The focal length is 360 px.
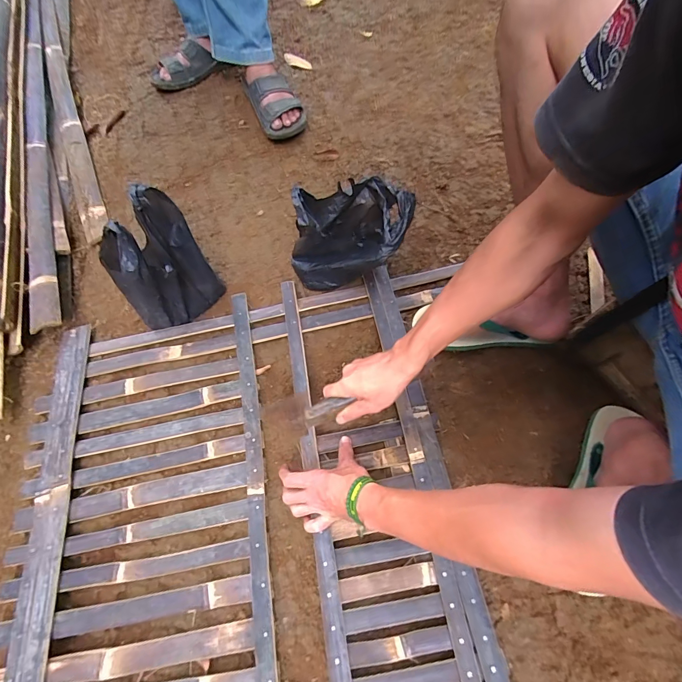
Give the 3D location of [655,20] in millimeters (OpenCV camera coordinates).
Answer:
(193, -197, 224)

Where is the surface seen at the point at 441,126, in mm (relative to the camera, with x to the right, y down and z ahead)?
(255, -545, 926)

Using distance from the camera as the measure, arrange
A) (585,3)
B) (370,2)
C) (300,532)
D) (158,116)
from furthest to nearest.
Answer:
(370,2), (158,116), (300,532), (585,3)

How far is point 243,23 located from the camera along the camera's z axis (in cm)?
84.8

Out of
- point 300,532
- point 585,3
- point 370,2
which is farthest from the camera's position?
point 370,2

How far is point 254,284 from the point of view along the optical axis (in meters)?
0.76

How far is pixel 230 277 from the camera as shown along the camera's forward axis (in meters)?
0.77

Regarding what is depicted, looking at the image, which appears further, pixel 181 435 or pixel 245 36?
pixel 245 36

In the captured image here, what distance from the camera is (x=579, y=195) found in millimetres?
340

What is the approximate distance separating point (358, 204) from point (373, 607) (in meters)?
0.64

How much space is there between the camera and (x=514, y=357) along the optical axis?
2.124 ft

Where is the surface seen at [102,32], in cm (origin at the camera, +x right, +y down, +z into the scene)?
(-81.3, -105.4, 124.1)

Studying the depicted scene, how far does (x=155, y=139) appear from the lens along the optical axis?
964 millimetres

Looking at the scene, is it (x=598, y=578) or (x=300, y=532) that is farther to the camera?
(x=300, y=532)

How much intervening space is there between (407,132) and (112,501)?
1.00 metres

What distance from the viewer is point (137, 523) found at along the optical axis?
0.56m

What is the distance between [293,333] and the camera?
0.67 m

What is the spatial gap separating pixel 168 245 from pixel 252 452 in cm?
37.4

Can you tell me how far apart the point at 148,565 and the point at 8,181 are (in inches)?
35.85

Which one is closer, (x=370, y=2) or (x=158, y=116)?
(x=158, y=116)

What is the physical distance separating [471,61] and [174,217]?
3.179 ft

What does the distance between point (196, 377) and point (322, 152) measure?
24.84 inches

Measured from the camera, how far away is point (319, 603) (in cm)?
49.9
